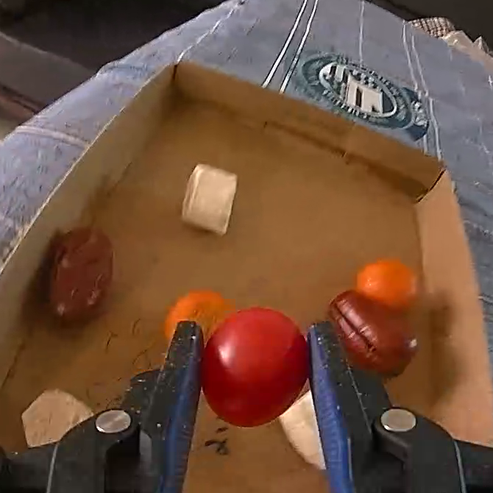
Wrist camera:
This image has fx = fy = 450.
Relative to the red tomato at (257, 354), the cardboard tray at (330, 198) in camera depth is farther.
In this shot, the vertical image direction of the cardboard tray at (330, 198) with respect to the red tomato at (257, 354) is up.
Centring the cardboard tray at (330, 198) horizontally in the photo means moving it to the left.
